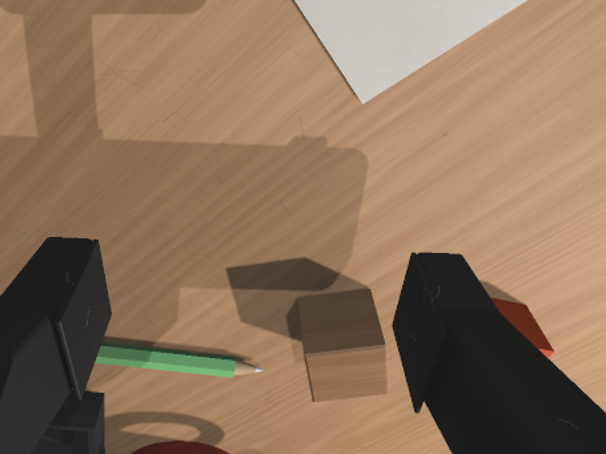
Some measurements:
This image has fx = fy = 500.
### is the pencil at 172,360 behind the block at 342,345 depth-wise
yes

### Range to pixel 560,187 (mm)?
215

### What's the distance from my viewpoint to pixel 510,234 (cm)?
22.9

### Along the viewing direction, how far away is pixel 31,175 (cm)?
19.0

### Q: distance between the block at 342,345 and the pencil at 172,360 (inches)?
3.6

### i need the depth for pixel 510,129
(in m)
0.196

